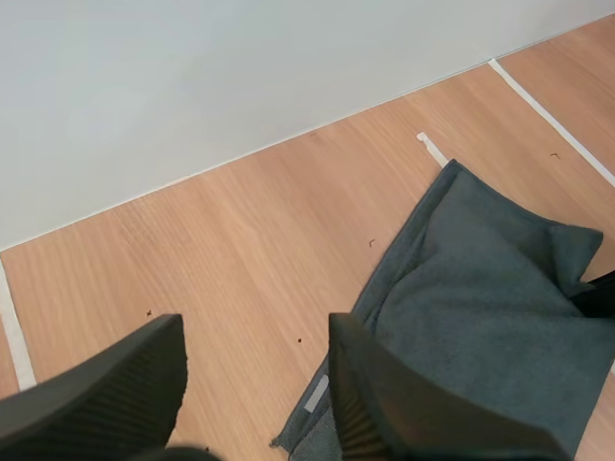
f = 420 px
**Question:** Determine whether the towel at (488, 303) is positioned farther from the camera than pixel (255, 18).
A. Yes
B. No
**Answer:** A. Yes

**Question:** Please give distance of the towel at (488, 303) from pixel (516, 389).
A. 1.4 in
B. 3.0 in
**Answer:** B. 3.0 in

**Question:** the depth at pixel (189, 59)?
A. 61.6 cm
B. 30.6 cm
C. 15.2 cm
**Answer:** B. 30.6 cm

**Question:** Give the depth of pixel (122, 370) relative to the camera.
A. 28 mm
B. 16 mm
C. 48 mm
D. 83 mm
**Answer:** D. 83 mm

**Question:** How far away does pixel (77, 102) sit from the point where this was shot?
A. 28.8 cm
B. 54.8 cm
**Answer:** A. 28.8 cm

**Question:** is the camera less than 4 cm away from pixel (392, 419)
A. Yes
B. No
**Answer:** B. No

